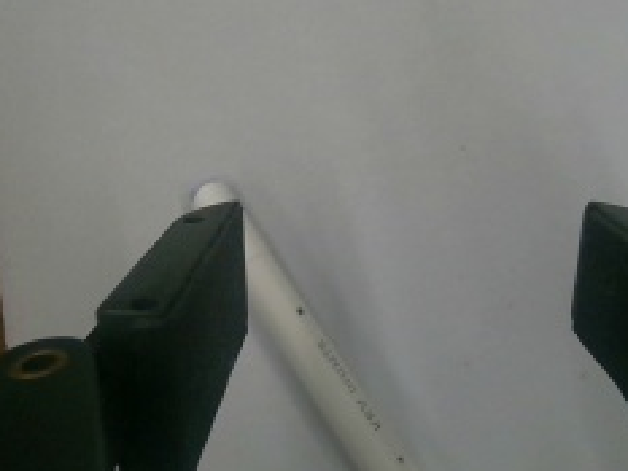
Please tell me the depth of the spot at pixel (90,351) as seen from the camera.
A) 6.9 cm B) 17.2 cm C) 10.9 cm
A
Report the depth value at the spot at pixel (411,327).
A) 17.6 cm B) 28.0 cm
A
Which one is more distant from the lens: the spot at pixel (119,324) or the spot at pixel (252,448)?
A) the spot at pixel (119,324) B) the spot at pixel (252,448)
B
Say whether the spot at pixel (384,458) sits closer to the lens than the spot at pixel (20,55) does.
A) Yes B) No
A
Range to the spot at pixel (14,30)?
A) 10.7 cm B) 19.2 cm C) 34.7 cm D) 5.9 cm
B
